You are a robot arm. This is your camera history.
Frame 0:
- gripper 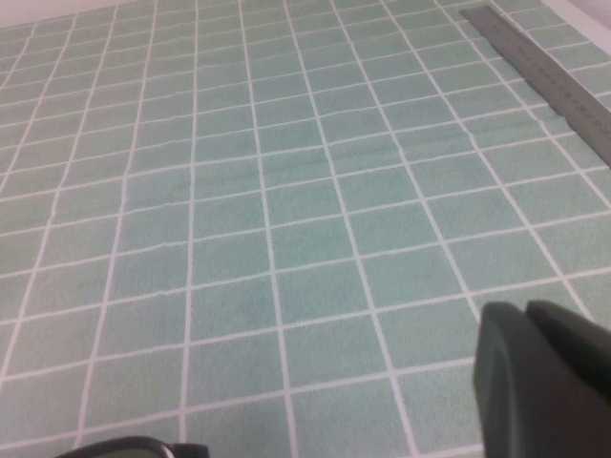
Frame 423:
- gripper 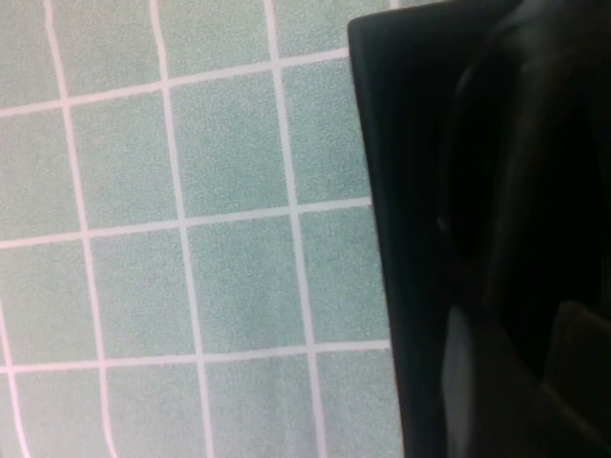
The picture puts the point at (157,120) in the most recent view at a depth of 0.214 meters.
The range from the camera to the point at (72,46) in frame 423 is 0.218 meters.
